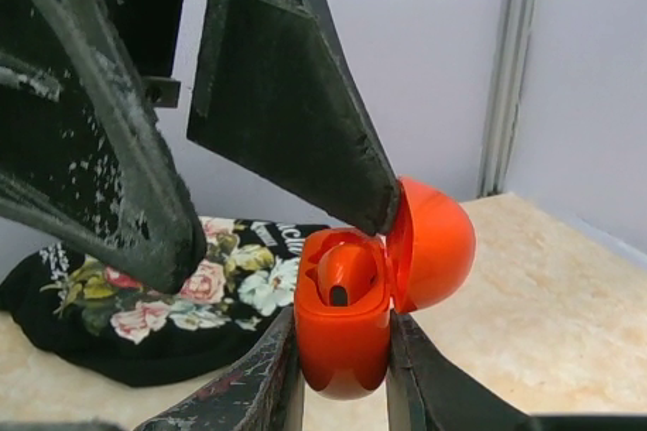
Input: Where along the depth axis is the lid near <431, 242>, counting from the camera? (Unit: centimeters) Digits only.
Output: 11.4
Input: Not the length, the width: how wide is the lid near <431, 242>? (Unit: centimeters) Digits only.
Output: 2.0
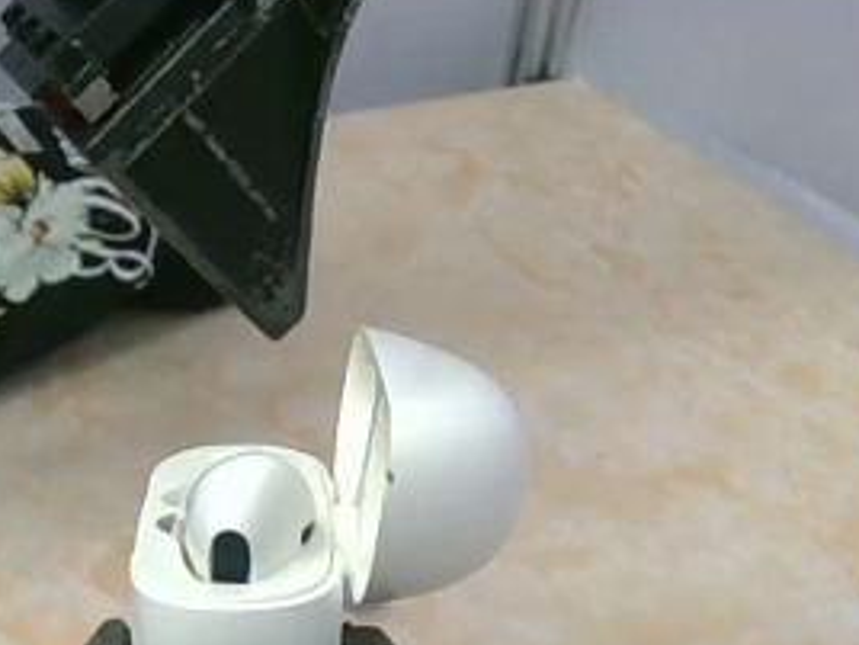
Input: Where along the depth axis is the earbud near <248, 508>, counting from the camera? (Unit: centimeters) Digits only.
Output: 11.8
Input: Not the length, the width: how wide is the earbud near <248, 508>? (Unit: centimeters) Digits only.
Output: 1.3
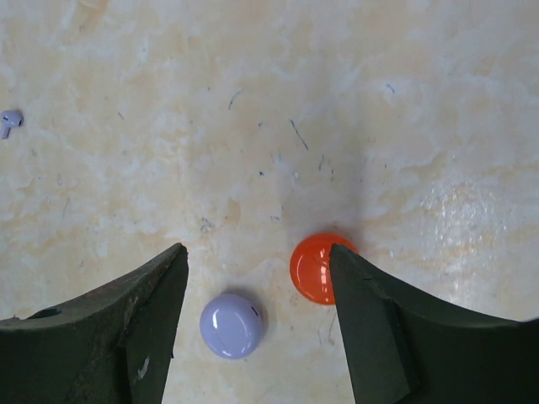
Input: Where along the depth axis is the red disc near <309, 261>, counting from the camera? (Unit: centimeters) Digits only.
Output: 22.0
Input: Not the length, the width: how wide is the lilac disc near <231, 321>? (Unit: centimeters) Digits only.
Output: 4.7
